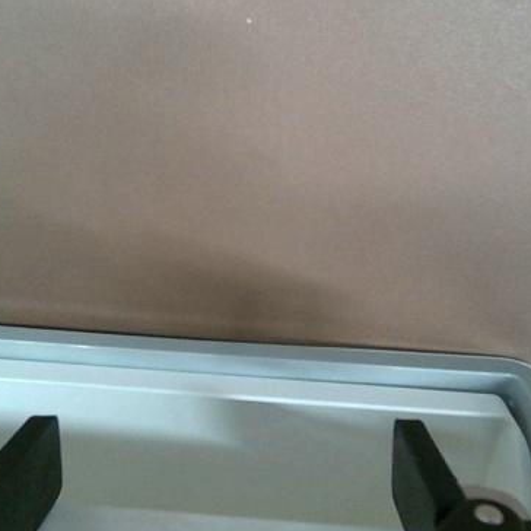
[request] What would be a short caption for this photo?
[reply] Pale rimmed container beside a brown surface
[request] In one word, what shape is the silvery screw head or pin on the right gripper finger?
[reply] Round
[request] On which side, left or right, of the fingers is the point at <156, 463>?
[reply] left
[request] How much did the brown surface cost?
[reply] Can't tell from the photo
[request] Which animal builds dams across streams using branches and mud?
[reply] The beaver
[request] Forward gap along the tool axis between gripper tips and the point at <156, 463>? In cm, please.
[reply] 3.6 centimeters
